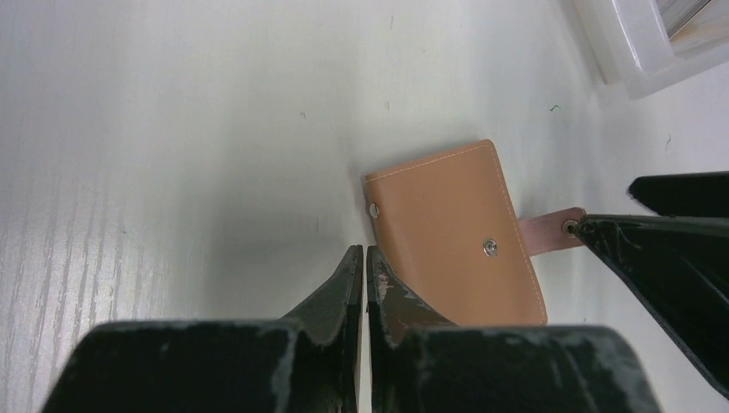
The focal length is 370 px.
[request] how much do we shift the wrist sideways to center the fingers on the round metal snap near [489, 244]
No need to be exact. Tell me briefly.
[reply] 6 centimeters right.
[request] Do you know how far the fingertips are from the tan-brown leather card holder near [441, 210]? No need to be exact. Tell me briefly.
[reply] 4 centimeters away.
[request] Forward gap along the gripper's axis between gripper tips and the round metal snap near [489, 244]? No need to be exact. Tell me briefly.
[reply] Around 2 centimeters to go.
